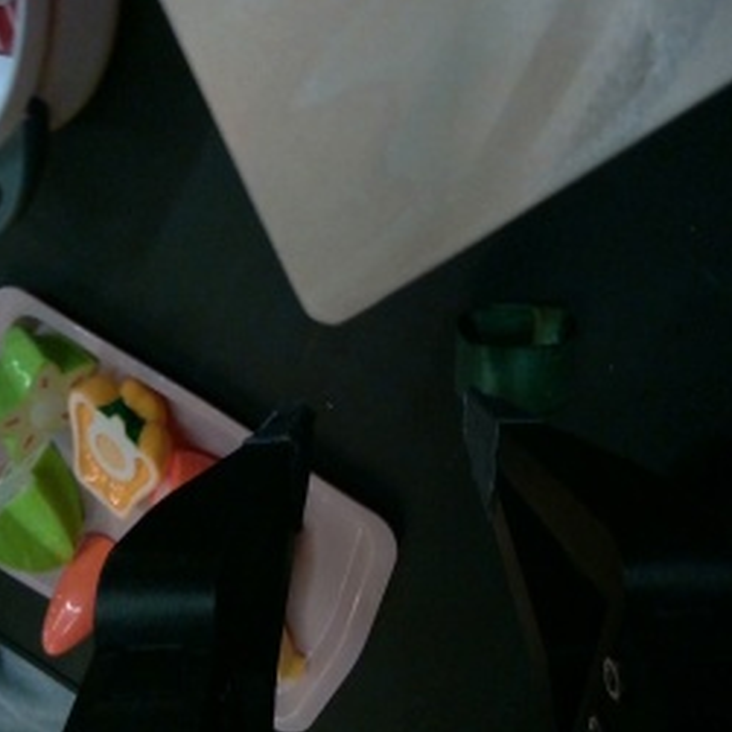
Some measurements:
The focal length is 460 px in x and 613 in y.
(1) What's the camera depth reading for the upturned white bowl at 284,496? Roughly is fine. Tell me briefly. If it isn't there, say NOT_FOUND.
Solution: NOT_FOUND
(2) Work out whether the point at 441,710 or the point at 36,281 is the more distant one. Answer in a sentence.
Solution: Comparing the point at 36,281 and the point at 441,710, the more distant object is the point at 441,710.
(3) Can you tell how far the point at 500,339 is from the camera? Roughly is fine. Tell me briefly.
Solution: The point at 500,339 sits 0.18 m from the camera.
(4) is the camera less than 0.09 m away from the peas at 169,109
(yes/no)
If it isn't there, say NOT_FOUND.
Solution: NOT_FOUND
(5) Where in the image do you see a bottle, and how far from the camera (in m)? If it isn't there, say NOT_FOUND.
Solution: NOT_FOUND
